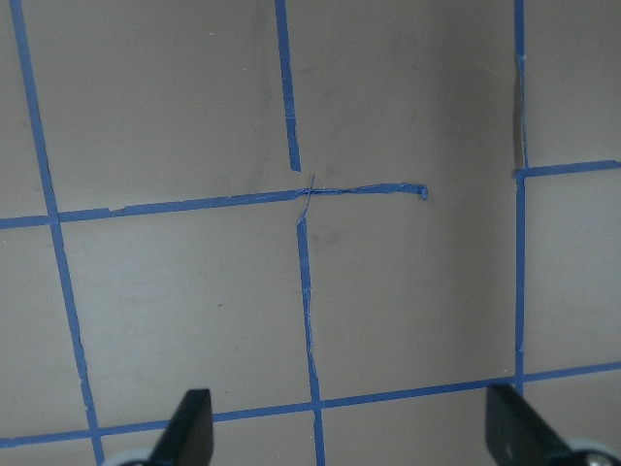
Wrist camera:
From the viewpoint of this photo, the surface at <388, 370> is fifty-one centimetres away.
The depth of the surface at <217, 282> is forty-seven centimetres.
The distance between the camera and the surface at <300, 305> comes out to forty-eight centimetres.
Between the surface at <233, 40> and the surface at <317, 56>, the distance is eight centimetres.
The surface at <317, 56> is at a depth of forty-four centimetres.
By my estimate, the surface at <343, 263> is forty-eight centimetres from the camera.
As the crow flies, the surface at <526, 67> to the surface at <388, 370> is thirty-five centimetres.
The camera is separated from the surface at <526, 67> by forty-six centimetres.
